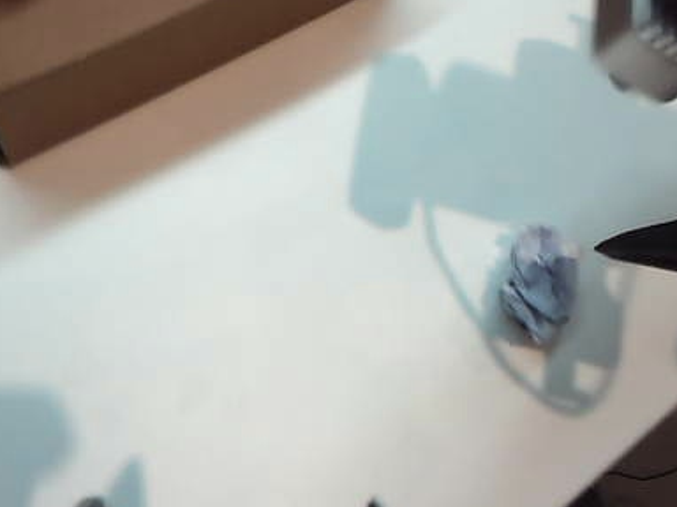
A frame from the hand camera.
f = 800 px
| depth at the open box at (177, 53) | 31.3 centimeters. |
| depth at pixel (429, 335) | 34.2 centimeters. |
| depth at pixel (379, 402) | 33.0 centimeters. |
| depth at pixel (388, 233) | 34.9 centimeters. |
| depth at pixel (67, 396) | 30.3 centimeters. |
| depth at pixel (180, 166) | 33.5 centimeters. |
